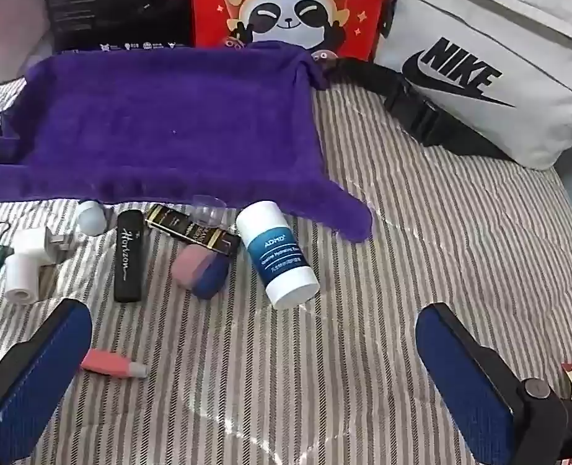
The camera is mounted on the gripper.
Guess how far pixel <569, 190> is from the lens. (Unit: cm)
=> 47.2 cm
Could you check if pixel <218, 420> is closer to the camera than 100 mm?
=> nope
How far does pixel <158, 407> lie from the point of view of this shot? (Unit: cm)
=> 22.1 cm
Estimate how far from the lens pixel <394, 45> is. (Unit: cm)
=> 41.7 cm
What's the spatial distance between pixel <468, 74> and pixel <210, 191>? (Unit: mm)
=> 309 mm
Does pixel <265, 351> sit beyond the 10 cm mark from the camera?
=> yep
